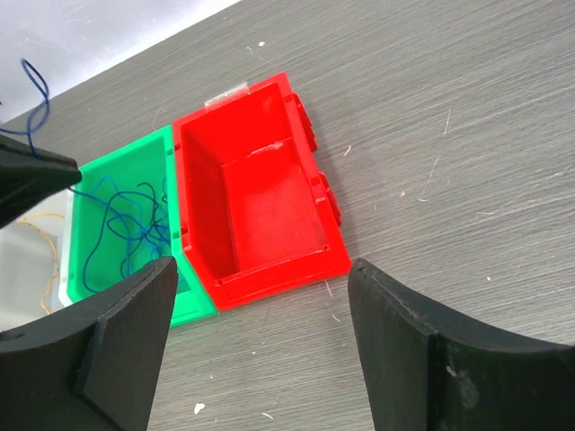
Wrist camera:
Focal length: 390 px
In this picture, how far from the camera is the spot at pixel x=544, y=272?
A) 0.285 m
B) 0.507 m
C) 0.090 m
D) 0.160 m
A
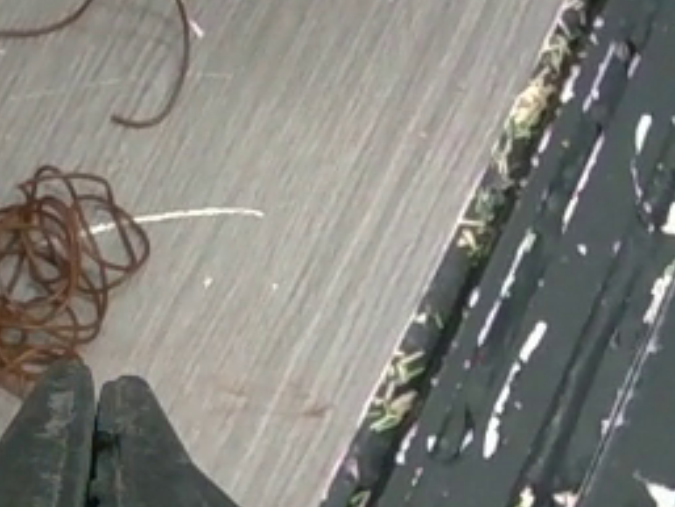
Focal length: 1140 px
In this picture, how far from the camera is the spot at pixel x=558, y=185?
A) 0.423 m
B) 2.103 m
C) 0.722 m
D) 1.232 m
A
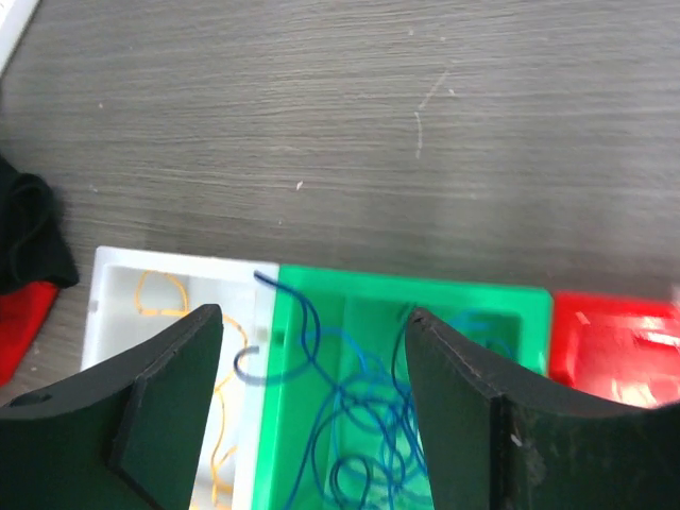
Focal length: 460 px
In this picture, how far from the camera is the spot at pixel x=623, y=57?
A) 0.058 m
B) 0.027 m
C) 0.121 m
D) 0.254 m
D
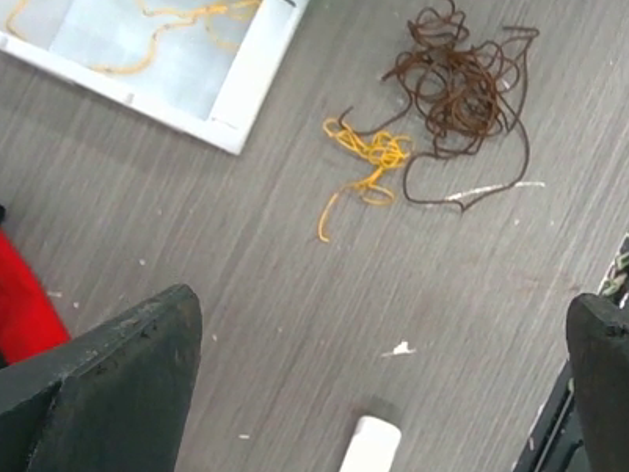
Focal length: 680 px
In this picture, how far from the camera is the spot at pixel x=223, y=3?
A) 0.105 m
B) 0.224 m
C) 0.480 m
C
